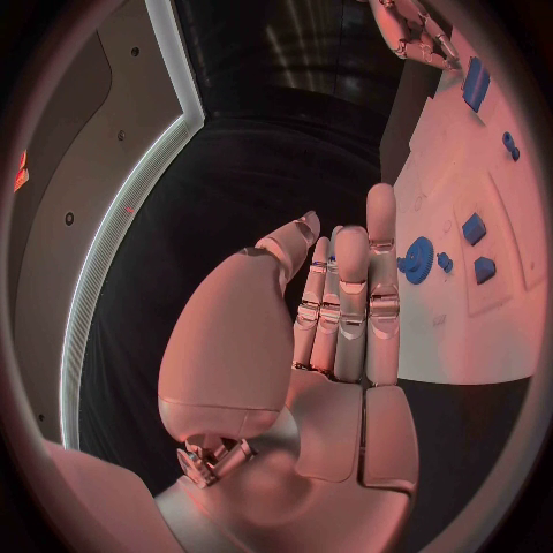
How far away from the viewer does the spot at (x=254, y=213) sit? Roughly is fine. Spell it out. Seventy-nine centimetres.
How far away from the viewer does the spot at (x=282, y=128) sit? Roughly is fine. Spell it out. One hundred six centimetres.
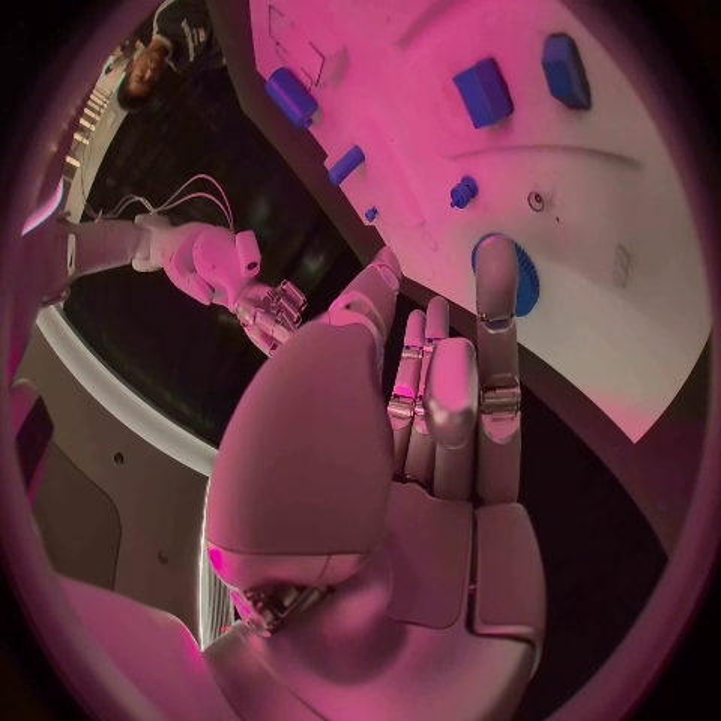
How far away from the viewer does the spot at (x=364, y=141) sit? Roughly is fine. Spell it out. Fifteen centimetres.
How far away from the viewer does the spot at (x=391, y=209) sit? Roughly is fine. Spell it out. Twenty-one centimetres.
